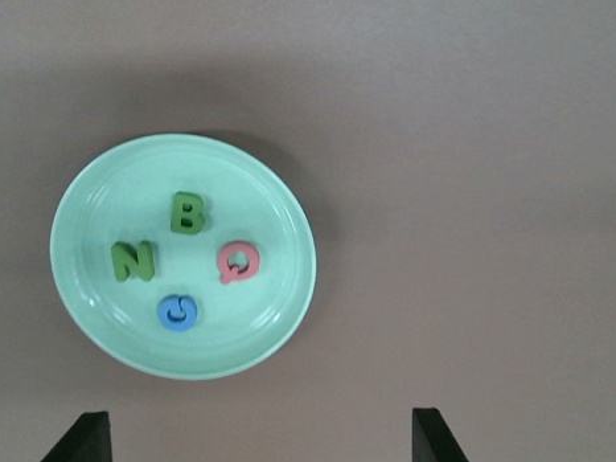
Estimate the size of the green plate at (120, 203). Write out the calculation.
True size ≈ 19.6 cm
Opposite edges: (50, 256), (315, 256)
Apparent size = 315 − 50 = 265 px
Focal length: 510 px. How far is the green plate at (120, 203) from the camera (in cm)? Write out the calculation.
Depth = focal length × true size ÷ apparent size = 510 × 19.6 ÷ 265 = 37.7 cm
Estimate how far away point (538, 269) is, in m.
0.412
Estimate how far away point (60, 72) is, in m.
0.362
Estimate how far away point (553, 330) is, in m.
0.430
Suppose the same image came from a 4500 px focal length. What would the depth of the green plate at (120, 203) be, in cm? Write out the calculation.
Depth = focal length × true size ÷ apparent size = 4500 × 19.6 ÷ 265 = 332.8 cm
